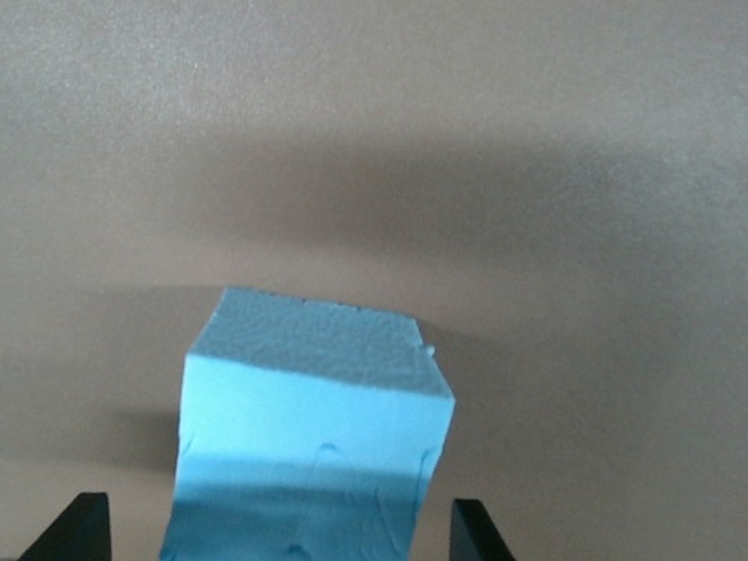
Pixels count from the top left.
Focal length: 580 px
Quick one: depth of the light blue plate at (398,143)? not in view
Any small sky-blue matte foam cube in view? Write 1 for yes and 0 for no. 1
